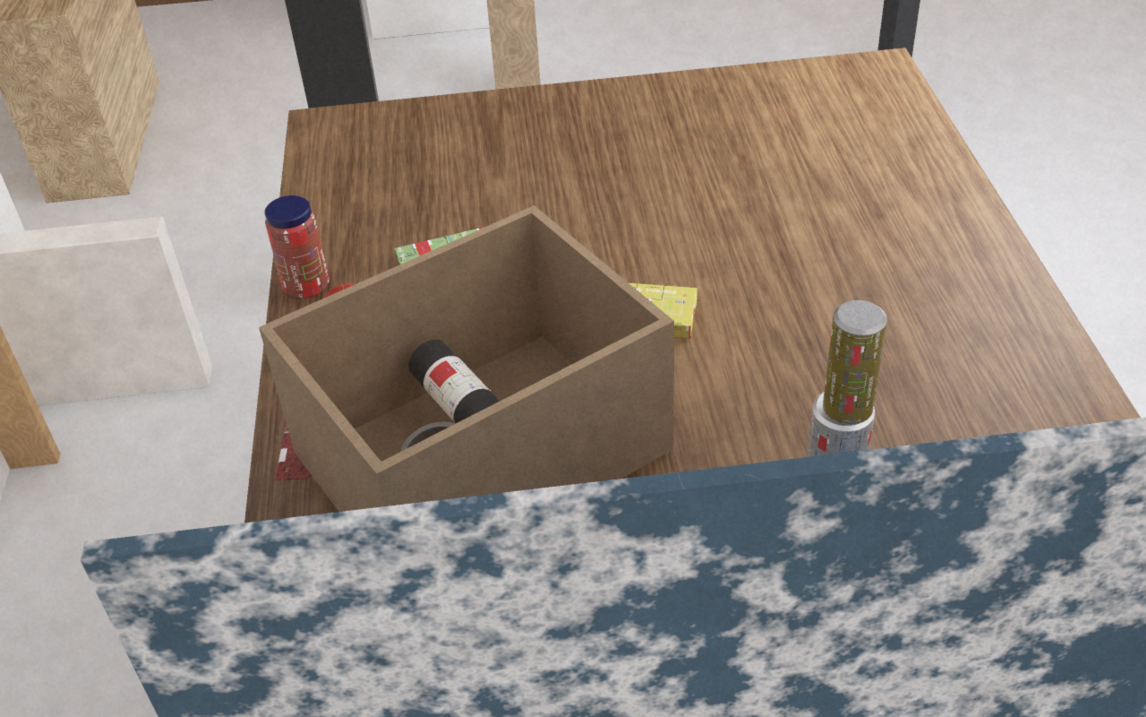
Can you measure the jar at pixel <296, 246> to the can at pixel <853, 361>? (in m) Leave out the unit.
0.91
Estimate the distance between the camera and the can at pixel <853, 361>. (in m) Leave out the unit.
1.26
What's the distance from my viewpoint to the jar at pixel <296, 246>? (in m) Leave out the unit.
1.83
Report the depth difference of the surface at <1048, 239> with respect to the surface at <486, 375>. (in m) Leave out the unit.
1.64
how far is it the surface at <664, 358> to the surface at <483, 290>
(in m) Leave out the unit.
0.30
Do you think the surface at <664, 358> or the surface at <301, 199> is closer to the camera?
surface at <664, 358>
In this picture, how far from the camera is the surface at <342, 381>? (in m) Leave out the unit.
1.62
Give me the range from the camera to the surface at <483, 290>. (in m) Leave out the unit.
1.68
